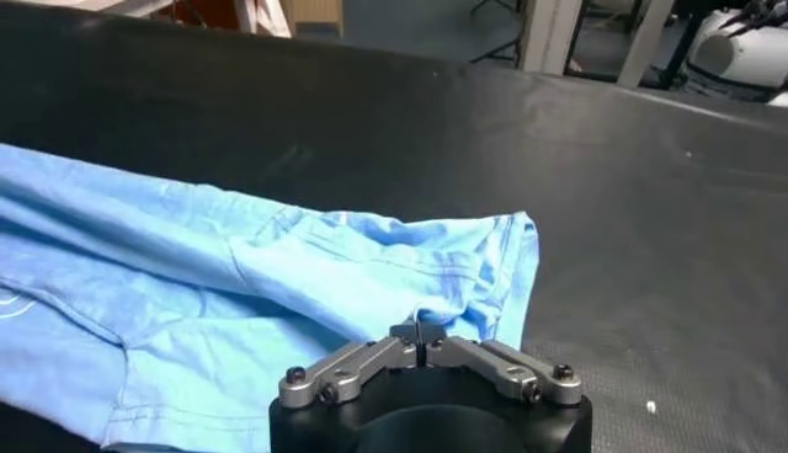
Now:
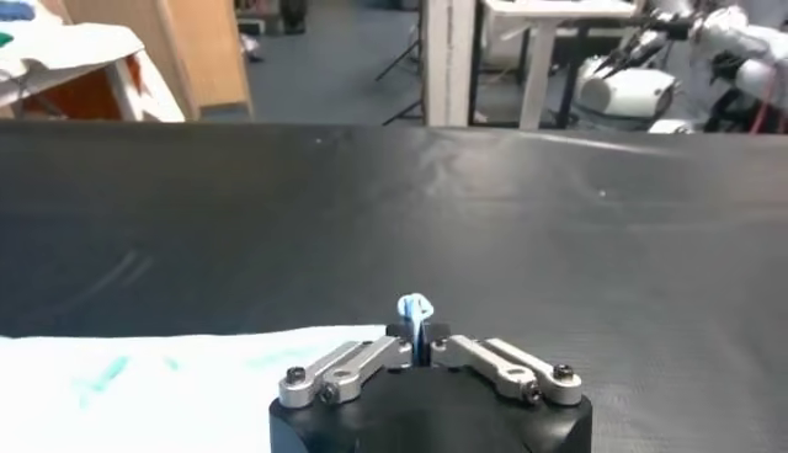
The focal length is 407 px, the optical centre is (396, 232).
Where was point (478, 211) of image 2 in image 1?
[569, 154]
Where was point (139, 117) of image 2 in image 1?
[254, 28]
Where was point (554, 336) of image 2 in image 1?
[617, 259]
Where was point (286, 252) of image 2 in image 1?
[407, 164]
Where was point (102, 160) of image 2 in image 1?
[254, 69]
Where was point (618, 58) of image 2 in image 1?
[754, 14]
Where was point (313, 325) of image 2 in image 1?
[428, 219]
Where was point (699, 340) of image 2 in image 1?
[741, 283]
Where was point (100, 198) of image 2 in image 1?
[258, 101]
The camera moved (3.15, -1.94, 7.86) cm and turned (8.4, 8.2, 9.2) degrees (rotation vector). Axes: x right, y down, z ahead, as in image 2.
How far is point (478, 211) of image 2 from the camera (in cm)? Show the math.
In image 1: (569, 154)
Lens distortion: small
With the camera's turn undone = (569, 154) rotated by (-8.4, -8.2, -9.2) degrees = (492, 196)
Shift in y = 196 − 211 = -15 px
Pixels from centre = 196 − 232 = -36 px
Depth = (focal length × move down − pixels from centre × move ahead) / shift = (407 × (-1.94) − (-36) × 7.86) / (-15) = (-789.58 − (-282.96)) / (-15) = -506.62 / (-15) = 33.8 cm
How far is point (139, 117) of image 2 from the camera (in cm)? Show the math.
In image 1: (254, 28)
Lens distortion: small
With the camera's turn undone = (254, 28) rotated by (-8.4, -8.2, -9.2) degrees = (168, 117)
Shift in x = 168 − 139 = 29 px
Pixels from centre = 168 − 396 = -228 px
Depth = (focal length × move right − pixels from centre × move ahead) / shift = (407 × 3.15 − (-228) × 7.86) / 29 = (1282.05 − (-1792.08)) / 29 = 3074.13 / 29 = 106.0 cm
